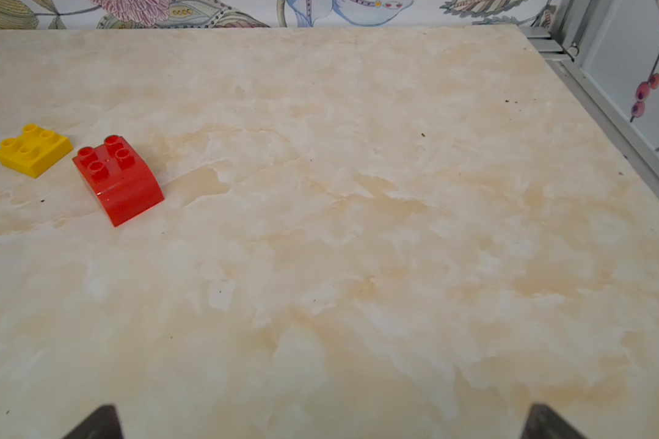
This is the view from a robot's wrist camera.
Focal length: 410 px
### How far to go forward till I'm level with the yellow brick? (in millimetres)
182 mm.

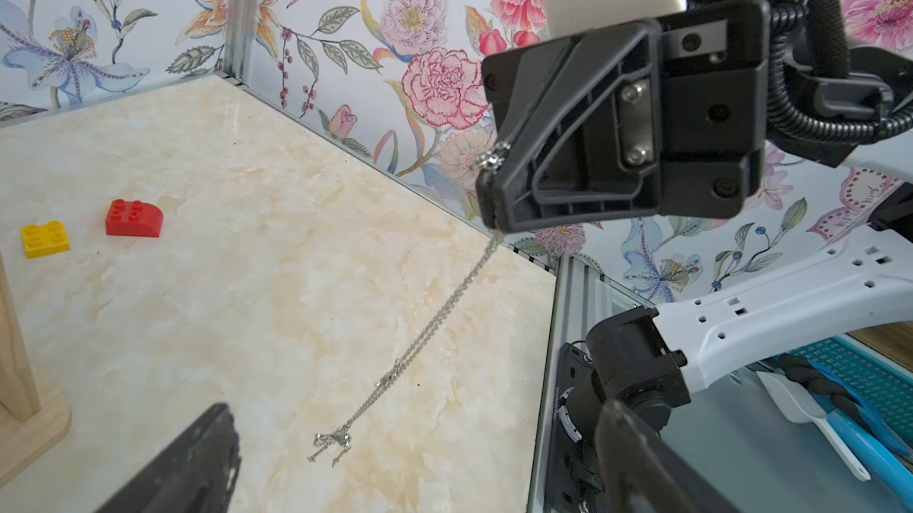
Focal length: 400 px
### How far to go forward till I'm level with the red block? (in millimetres)
309 mm.

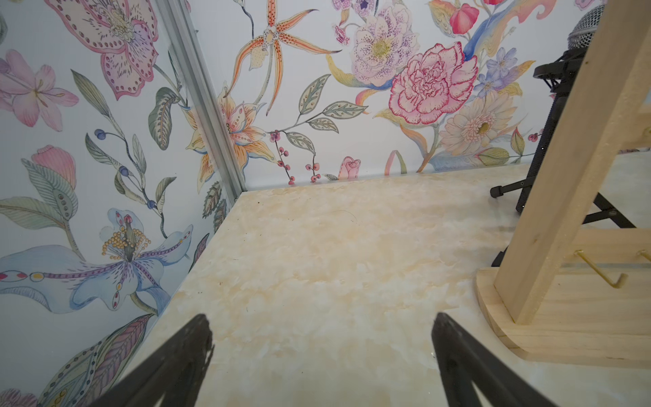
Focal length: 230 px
### How far to go forward till I'm level with the black microphone tripod? (in millimetres)
228 mm.

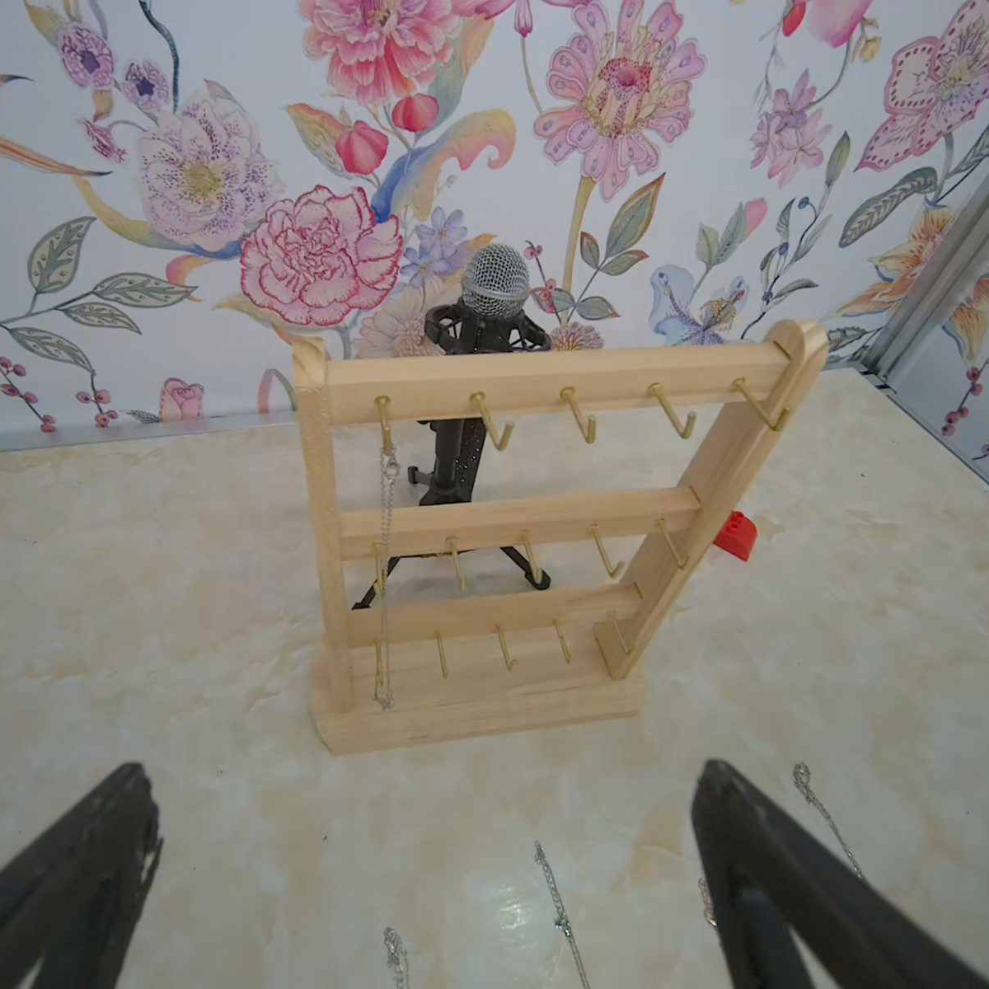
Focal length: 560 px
### How far to go forward till I'm level with the pale wooden jewelry display stand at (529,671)? (in millimetres)
252 mm.

